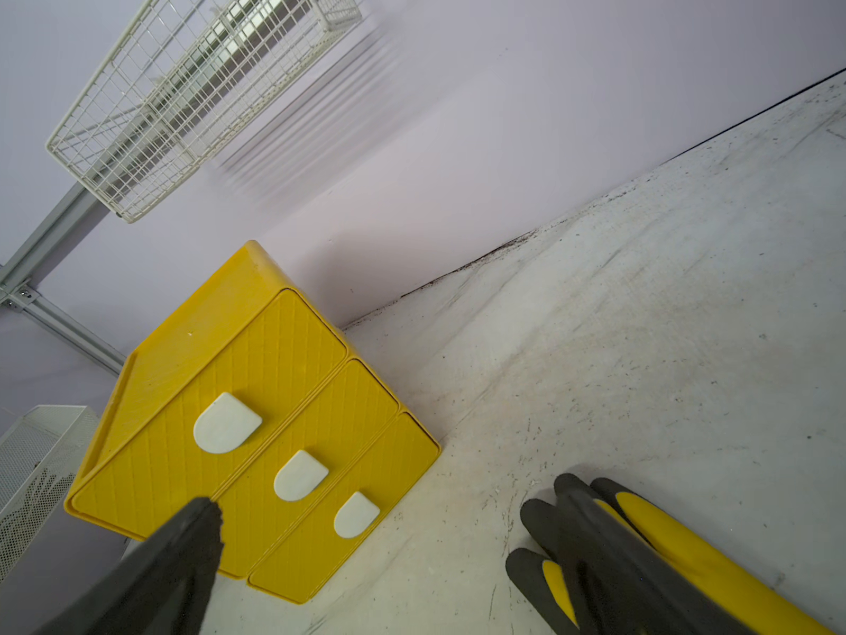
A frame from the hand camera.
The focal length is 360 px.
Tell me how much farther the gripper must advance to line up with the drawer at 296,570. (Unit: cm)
12.0
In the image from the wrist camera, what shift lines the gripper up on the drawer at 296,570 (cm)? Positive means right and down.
(-7.8, 24.1)
